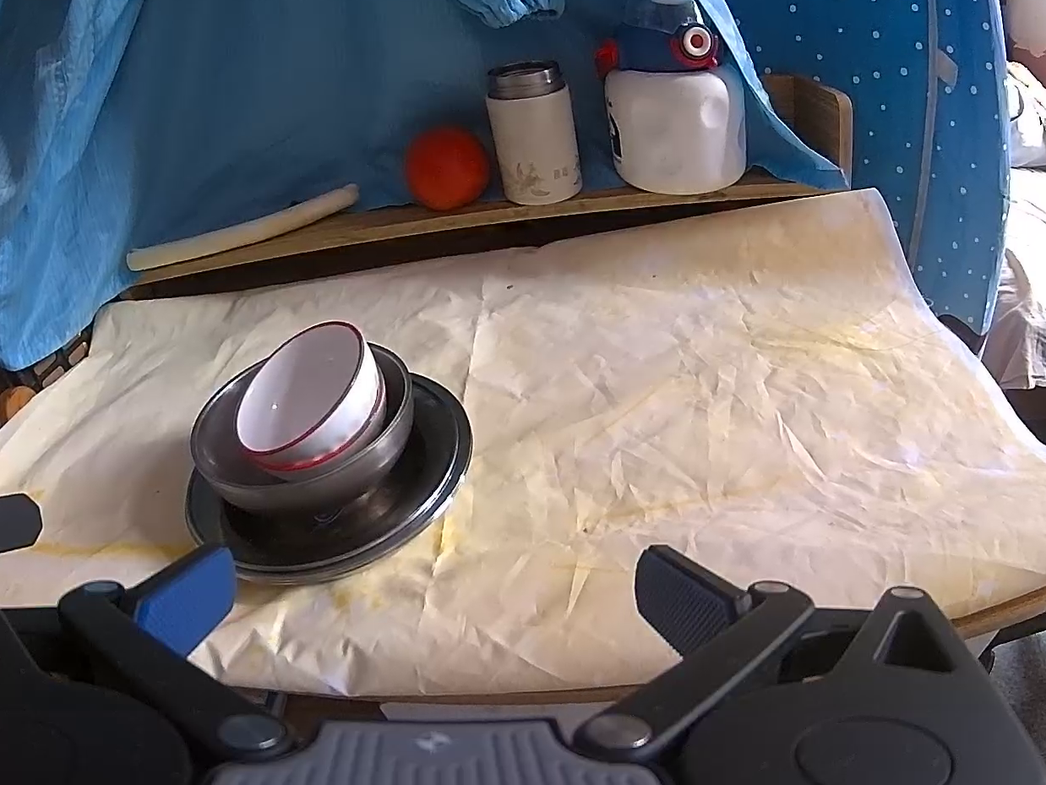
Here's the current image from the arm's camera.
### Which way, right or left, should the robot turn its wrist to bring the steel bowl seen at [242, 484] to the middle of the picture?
left

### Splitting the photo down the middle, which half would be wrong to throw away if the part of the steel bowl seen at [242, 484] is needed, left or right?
left

